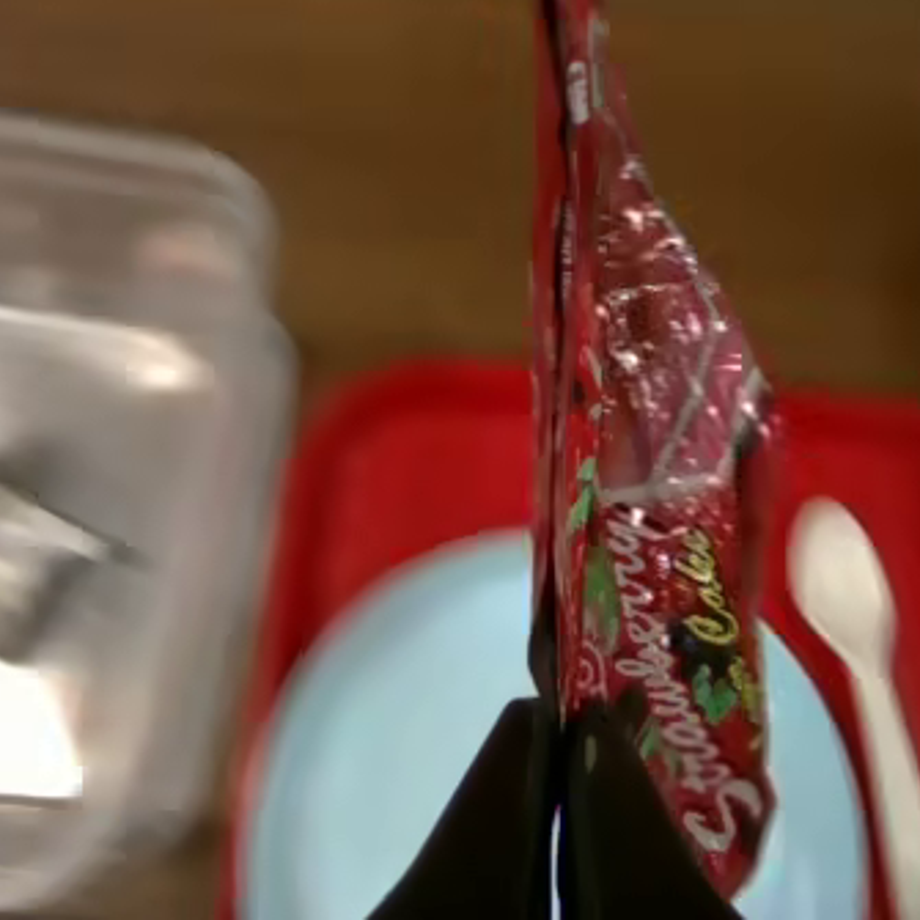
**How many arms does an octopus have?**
An octopus has eight arms.

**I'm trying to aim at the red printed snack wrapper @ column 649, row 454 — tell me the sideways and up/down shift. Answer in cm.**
Needs 1.2 centimetres right and 1.6 centimetres up to point at the red printed snack wrapper @ column 649, row 454.

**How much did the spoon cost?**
I can't tell the spoon's price from a photo.

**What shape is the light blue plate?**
Round

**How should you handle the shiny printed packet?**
Grip it gently so that anything inside isn't crushed and the thin film doesn't tear.

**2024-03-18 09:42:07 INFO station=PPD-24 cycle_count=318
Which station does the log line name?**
Station PPD-24

